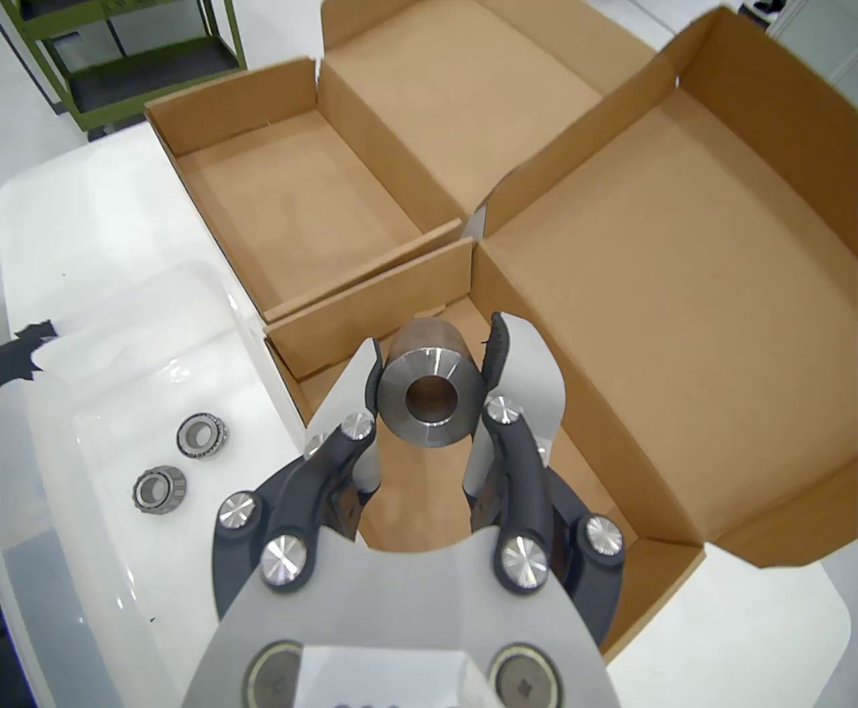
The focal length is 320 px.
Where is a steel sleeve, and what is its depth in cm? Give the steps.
Pixel: (429, 403)
Edge pixels: (415, 444), (451, 324)
Apparent span = sqrt((451 - 415)^2 + (444 - 324)^2) = 125 px
Physical span ≈ 4.6 cm
Depth = focal length * physical span / apparent span = 320 * 4.6 / 125 = 11.8 cm
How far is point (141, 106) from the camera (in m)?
1.077
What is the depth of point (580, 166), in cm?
25.7
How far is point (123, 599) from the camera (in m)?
0.226
